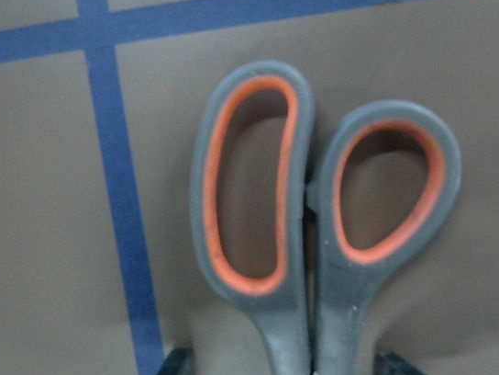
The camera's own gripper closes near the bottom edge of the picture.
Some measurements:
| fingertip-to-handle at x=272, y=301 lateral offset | Left by 0.5 cm. |
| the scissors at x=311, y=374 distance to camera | 13.4 cm. |
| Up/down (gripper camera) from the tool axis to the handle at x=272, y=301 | Up. |
